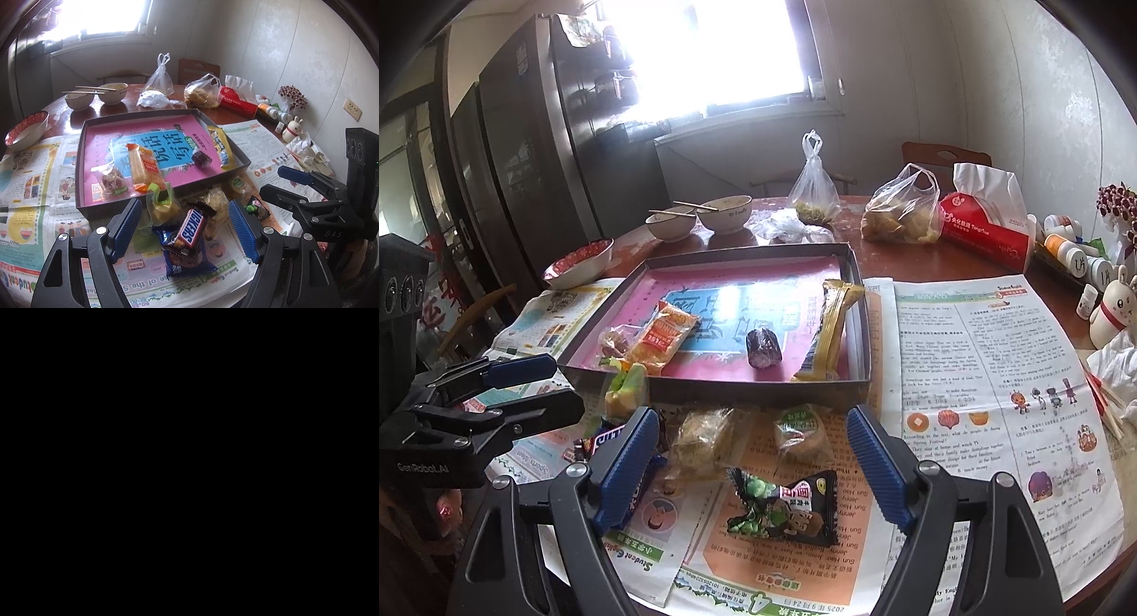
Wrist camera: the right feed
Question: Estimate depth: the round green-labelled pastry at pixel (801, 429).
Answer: 18.2 cm

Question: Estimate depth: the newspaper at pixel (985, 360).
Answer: 21.4 cm

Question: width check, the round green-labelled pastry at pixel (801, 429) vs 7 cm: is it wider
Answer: no

